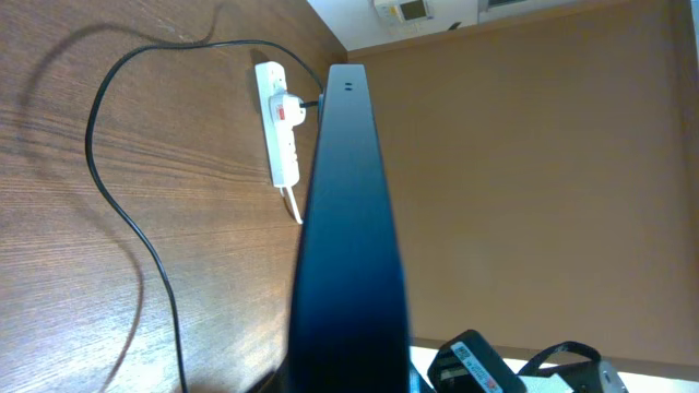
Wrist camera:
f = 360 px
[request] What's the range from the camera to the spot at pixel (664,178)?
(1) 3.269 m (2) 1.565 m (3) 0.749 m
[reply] 3
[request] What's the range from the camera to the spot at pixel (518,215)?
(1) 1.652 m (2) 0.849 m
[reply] 2
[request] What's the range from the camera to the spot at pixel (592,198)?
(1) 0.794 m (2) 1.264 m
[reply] 1
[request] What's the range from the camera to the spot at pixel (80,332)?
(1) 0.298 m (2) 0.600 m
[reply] 1
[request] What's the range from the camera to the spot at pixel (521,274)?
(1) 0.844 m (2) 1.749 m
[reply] 1
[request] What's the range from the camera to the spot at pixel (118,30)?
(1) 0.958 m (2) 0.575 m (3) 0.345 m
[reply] 3
